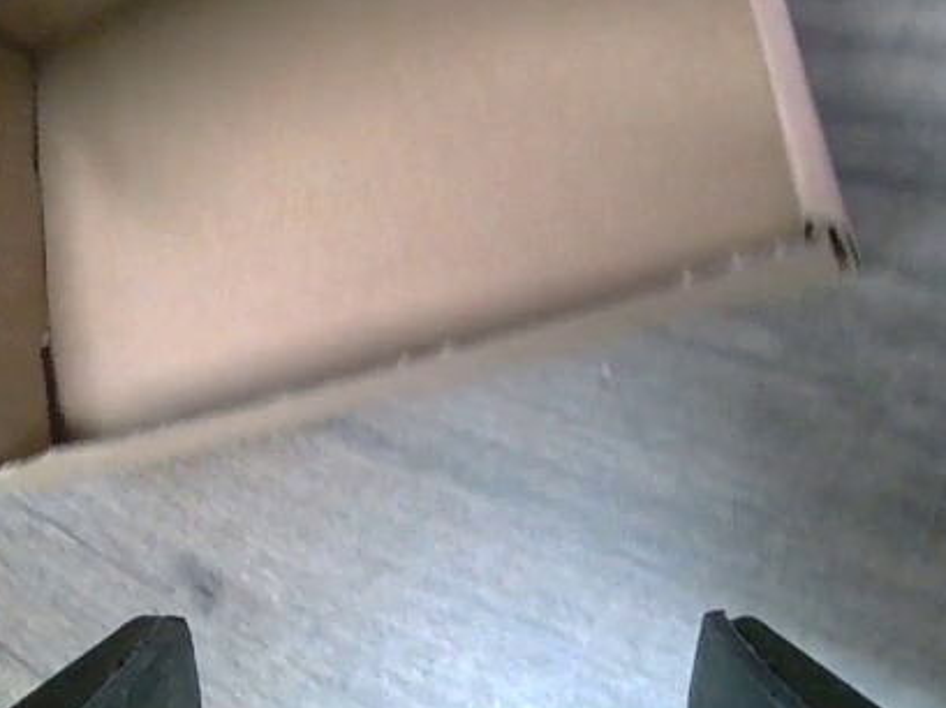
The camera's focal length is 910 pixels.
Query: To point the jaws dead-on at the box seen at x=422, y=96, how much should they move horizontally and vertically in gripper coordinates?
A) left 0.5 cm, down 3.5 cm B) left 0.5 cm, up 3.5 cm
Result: B
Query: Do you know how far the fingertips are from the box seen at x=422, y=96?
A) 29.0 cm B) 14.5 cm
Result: B
